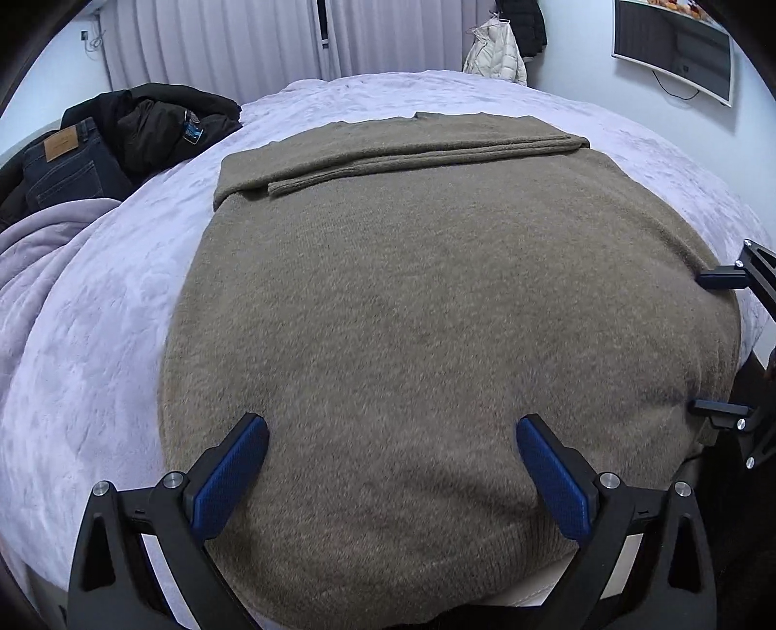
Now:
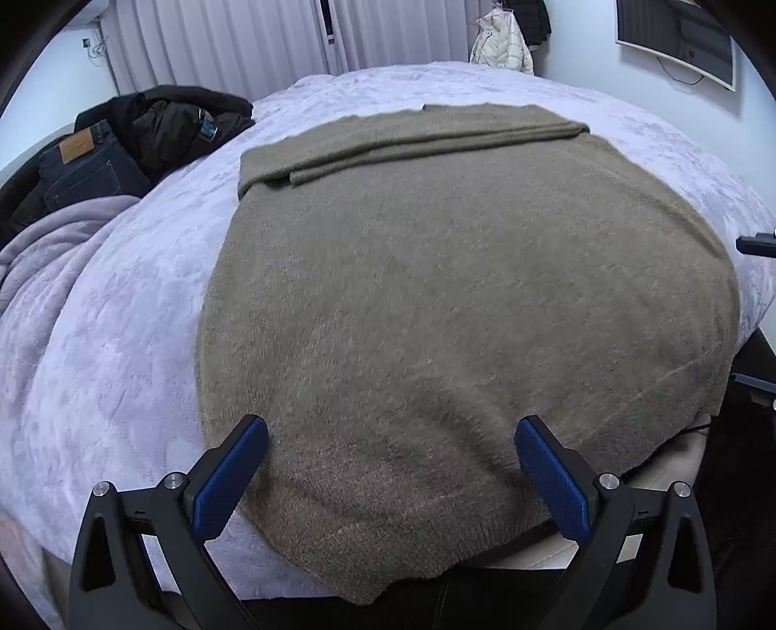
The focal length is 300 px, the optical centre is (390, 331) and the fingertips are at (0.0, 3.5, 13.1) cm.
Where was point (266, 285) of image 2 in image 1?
[233, 322]
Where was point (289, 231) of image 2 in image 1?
[262, 253]
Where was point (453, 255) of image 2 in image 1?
[446, 289]
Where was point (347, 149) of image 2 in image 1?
[331, 158]
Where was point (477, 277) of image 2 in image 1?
[473, 317]
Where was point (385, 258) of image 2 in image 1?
[368, 295]
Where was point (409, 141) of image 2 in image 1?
[398, 151]
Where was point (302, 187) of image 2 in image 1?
[281, 200]
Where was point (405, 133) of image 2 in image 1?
[394, 143]
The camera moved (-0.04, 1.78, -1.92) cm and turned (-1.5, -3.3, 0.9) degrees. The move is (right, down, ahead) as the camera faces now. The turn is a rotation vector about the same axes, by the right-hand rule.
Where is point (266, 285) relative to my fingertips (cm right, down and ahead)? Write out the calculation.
Same point in image 1: (233, 322)
Lens distortion: too large to triangulate
Estimated depth: about 15.4 cm
Right of the camera: about -6.9 cm
Down from the camera: about -2.5 cm
Offset = (right, down, depth) - fingertips = (-6.9, -2.5, 15.4) - (0.0, 3.5, 13.1) = (-6.9, -6.0, 2.3) cm
If I closed now, would that point be between the fingertips? no
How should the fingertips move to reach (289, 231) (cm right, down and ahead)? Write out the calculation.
Same point in image 1: (262, 253)
Lens distortion: too large to triangulate
Estimated depth: about 18.8 cm
Right of the camera: about -6.9 cm
Down from the camera: about -6.8 cm
Offset = (right, down, depth) - fingertips = (-6.9, -6.8, 18.8) - (0.0, 3.5, 13.1) = (-6.9, -10.3, 5.7) cm
If I closed now, would that point be between the fingertips? no
